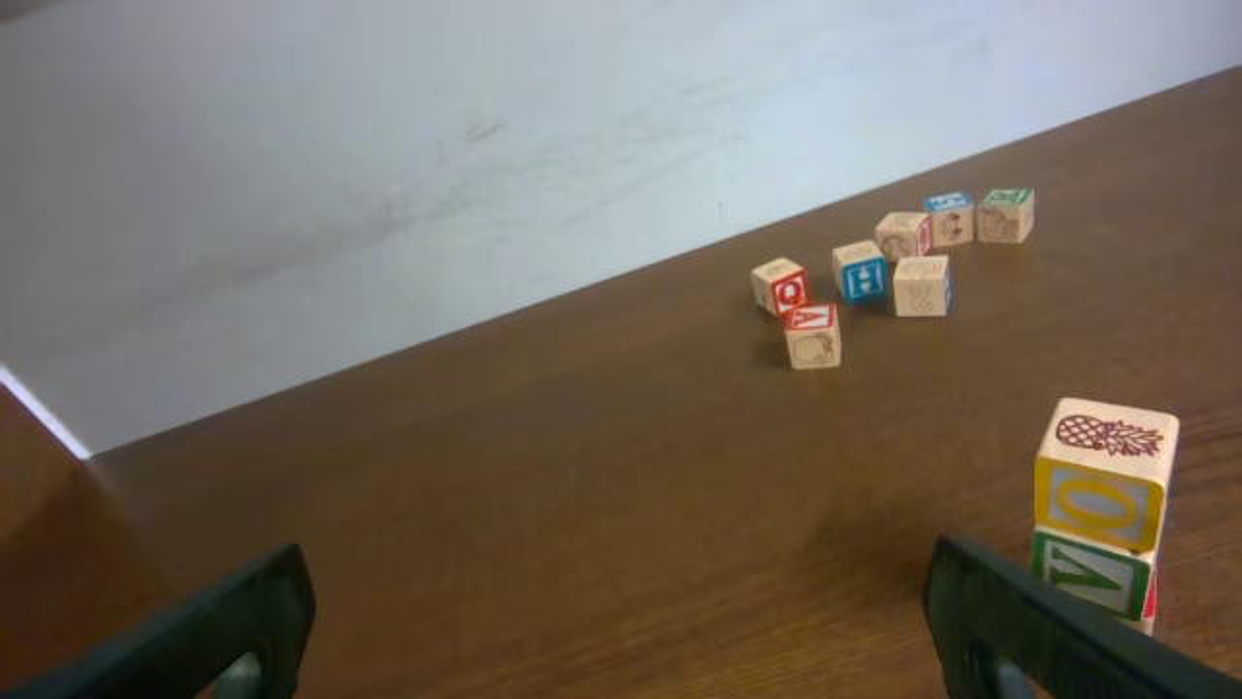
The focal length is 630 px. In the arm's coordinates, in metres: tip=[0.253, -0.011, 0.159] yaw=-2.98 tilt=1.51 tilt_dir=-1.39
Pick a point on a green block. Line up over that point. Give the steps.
Green block: pixel (1087, 573)
Where the gripper would land: below the image
Error right in the image ≈ 0.118 m
Error up in the image ≈ 0.073 m
Image right, in the arm's axes = (cos(yaw), sin(yaw)) = (cos(-2.98), sin(-2.98)) = (-0.987, -0.161)
Image up, in the arm's axes = (-sin(yaw), cos(yaw)) = (0.161, -0.987)
Move = error right · image right + error up · image up = 0.118 · (-0.987, -0.161) + 0.073 · (0.161, -0.987) = (-0.105, -0.091) m
Goal = tip + move = (0.253, -0.011) + (-0.105, -0.091) = (0.148, -0.102) m
Length of the move = √((-0.105)² + (-0.091)²) = 0.139 m
Lined up already (within 0.02 m)? 0.139 ≥ 0.02, so no
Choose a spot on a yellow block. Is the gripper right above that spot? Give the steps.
Yellow block: pixel (1101, 486)
Where the gripper would land: below the image
Error right in the image ≈ 0.120 m
Error up in the image ≈ 0.073 m
Image right, in the arm's axes = (cos(yaw), sin(yaw)) = (cos(-2.98), sin(-2.98)) = (-0.987, -0.161)
Image up, in the arm's axes = (-sin(yaw), cos(yaw)) = (0.161, -0.987)
Move = error right · image right + error up · image up = 0.120 · (-0.987, -0.161) + 0.073 · (0.161, -0.987) = (-0.107, -0.091) m
Goal = tip + move = (0.253, -0.011) + (-0.107, -0.091) = (0.146, -0.102) m
Length of the move = √((-0.107)² + (-0.091)²) = 0.140 m
Lined up (within 0.02 m)? 0.140 ≥ 0.02, so no
